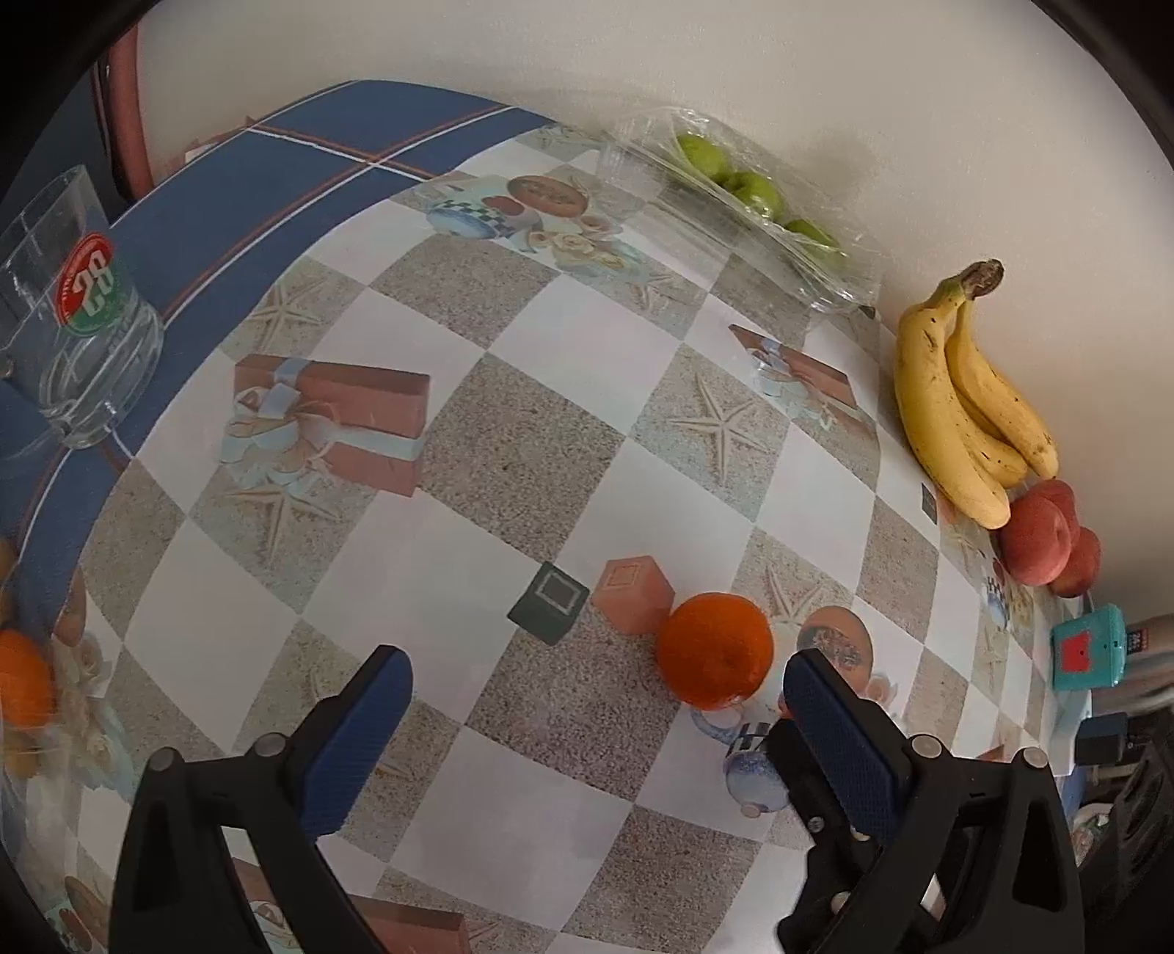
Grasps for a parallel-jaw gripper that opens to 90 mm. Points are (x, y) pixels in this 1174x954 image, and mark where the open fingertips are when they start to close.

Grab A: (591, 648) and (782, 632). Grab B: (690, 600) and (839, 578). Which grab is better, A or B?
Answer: A

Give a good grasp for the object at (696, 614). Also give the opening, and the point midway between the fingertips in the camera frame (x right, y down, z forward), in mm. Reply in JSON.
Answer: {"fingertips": [[693, 570], [700, 737]], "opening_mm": 60, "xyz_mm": [36, 48, 149]}

